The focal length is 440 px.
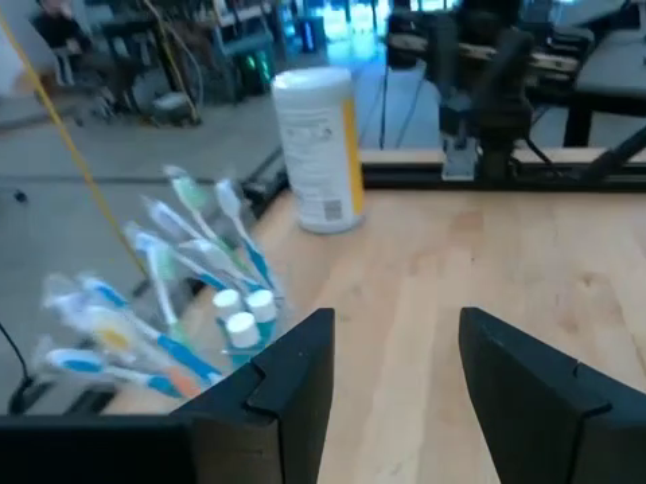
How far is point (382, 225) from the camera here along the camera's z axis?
2.099 ft

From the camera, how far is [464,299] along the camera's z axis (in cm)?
48.0

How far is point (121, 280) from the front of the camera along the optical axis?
2175mm

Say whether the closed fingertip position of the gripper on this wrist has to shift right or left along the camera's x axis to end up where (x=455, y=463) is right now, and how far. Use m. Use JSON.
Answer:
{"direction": "right", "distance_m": 0.084}

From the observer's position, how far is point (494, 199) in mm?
651

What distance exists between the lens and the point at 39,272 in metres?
2.355

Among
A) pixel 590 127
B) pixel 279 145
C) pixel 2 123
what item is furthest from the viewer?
pixel 2 123

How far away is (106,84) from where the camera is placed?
4317 millimetres

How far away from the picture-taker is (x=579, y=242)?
0.532m

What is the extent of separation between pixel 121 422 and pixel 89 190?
3.586 meters

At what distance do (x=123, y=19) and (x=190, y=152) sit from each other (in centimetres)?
155.3

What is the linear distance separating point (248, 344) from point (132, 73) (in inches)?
180.10

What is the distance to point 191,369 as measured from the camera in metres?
0.341

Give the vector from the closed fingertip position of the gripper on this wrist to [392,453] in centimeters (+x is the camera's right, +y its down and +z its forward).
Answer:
(3.7, 14.9, 23.4)

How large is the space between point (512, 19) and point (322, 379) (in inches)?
16.28

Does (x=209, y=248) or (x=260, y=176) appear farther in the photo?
(x=260, y=176)

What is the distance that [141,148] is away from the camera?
3783mm

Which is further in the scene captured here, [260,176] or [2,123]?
[2,123]

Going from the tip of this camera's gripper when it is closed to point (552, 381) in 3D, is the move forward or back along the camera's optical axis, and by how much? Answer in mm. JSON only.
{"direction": "back", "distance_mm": 43}

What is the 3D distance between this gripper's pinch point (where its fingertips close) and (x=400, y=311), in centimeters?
38.2

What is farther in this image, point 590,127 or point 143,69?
point 143,69

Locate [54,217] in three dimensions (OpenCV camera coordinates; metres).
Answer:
(-1.706, -0.158, 2.894)

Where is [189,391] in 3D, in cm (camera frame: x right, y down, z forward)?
(-9.6, 10.8, 31.9)

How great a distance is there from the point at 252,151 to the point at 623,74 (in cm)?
276.0

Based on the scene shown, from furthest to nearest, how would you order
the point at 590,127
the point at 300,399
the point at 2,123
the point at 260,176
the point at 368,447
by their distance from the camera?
1. the point at 2,123
2. the point at 260,176
3. the point at 590,127
4. the point at 368,447
5. the point at 300,399

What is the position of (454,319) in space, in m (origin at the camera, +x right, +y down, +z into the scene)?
(0.141, 0.083, 0.456)

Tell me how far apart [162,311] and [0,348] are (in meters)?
1.971
